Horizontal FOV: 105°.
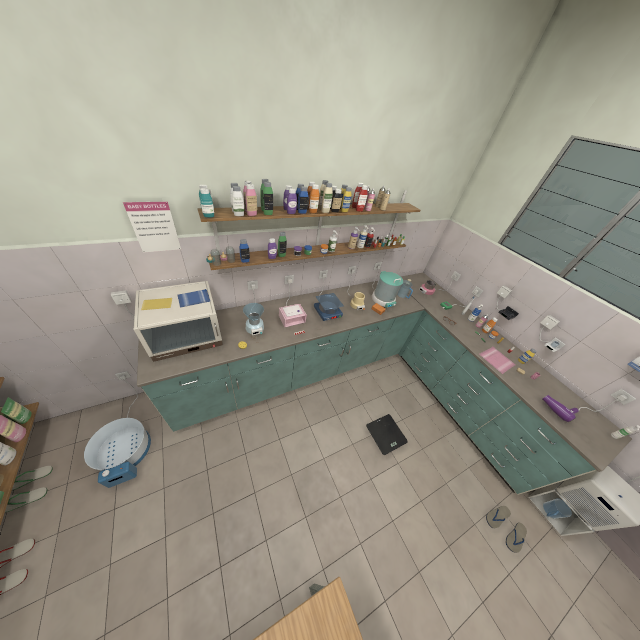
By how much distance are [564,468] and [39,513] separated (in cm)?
359.4

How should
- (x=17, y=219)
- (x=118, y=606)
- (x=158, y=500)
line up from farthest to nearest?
(x=158, y=500) > (x=118, y=606) > (x=17, y=219)

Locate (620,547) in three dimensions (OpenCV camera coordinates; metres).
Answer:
(2.403, 1.819, 1.930)

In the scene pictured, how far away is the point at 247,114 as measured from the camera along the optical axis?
1.279 metres

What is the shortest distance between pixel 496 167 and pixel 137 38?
8.233 ft

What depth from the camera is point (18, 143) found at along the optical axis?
1.023 metres

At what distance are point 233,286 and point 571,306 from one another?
2.600 metres

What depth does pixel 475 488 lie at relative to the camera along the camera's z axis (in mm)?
2093

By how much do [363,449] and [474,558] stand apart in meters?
1.019

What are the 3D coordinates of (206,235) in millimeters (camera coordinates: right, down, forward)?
(-747, -556, 1589)

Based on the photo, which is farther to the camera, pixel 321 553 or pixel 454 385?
pixel 454 385

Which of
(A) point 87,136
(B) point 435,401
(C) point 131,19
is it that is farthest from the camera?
(B) point 435,401

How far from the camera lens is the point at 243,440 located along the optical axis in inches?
83.22

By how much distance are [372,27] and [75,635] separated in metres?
3.609

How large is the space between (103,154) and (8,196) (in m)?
0.460

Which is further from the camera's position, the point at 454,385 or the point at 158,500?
the point at 454,385

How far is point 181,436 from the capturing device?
2070mm

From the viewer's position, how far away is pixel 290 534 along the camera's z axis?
67.57 inches

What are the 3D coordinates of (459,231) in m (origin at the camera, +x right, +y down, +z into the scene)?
(1.423, -0.903, 2.461)

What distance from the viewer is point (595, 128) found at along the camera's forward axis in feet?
5.074

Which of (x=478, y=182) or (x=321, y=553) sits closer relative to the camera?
(x=321, y=553)

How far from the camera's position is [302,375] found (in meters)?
2.304

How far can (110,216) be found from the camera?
4.325 ft
